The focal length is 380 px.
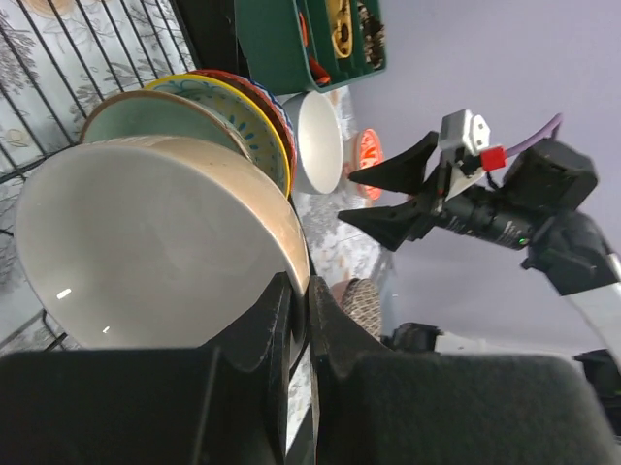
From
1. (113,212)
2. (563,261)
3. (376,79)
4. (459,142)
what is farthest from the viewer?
(376,79)

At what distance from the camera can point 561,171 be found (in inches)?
13.78

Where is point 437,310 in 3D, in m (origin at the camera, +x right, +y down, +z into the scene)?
(0.328, 0.182, 0.927)

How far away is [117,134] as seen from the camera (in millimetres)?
218

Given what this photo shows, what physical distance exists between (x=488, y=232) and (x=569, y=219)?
0.08 meters

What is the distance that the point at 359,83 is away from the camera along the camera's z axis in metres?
0.71

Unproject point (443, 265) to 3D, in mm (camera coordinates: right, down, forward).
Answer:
(319, 67, 857)

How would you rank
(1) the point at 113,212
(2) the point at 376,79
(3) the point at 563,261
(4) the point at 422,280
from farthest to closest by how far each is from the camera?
(4) the point at 422,280 > (2) the point at 376,79 > (3) the point at 563,261 > (1) the point at 113,212

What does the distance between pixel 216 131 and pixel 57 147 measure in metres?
0.12

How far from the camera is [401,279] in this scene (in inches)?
36.46

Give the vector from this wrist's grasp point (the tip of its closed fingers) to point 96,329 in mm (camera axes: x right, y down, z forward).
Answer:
(-83, 20, 4)

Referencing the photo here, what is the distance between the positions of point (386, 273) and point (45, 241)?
0.79 meters

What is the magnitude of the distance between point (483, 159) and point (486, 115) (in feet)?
1.30

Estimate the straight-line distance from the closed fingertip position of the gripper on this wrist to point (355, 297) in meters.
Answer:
0.37

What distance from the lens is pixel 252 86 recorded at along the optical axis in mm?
246

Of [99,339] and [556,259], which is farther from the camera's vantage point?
[556,259]

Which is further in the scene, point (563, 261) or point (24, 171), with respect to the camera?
point (563, 261)

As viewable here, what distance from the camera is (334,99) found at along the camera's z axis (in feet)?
2.07

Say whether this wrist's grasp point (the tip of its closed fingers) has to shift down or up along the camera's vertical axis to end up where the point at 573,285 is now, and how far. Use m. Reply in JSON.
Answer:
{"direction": "down", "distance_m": 0.035}

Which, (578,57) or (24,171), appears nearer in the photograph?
(24,171)

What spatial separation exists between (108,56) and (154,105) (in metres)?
0.11

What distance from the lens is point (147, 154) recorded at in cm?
11.3

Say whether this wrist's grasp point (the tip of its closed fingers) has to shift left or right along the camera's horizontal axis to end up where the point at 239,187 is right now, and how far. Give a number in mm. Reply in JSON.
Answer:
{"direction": "left", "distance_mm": 19}

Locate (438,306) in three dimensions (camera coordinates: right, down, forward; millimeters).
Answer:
(327, 171, 919)

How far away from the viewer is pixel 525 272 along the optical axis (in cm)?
78.2

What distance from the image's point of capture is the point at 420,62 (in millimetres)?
655

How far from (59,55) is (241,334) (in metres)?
0.25
